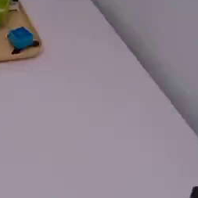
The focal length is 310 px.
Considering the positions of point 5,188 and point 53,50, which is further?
point 53,50

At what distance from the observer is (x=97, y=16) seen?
66.9 centimetres

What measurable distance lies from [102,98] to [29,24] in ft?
0.711

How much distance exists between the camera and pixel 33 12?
62.7 centimetres

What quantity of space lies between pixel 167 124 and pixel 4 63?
10.89 inches

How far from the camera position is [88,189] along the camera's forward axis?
376mm

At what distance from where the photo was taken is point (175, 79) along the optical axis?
0.549 m

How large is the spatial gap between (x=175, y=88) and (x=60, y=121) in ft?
0.715

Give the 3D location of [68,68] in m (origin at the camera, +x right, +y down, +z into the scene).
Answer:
(-0.053, -0.052, 0.525)

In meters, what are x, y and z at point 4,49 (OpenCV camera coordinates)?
(-0.164, -0.086, 0.516)

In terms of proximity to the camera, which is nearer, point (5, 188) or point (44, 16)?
point (5, 188)

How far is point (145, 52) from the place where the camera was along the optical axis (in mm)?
609

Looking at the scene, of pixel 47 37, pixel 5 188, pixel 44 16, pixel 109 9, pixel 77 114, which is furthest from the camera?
pixel 109 9

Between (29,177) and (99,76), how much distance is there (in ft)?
0.751

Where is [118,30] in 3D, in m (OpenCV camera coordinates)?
(0.040, -0.148, 0.674)

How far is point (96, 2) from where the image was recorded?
737mm

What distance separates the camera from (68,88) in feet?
1.614

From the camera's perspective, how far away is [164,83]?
0.574 metres

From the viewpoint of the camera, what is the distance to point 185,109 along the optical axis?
536mm

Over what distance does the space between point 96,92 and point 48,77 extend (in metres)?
0.083

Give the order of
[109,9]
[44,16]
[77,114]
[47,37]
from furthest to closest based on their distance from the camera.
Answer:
[109,9] > [44,16] > [47,37] > [77,114]

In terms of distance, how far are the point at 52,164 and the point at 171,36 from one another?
302 mm

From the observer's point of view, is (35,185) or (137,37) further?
(137,37)
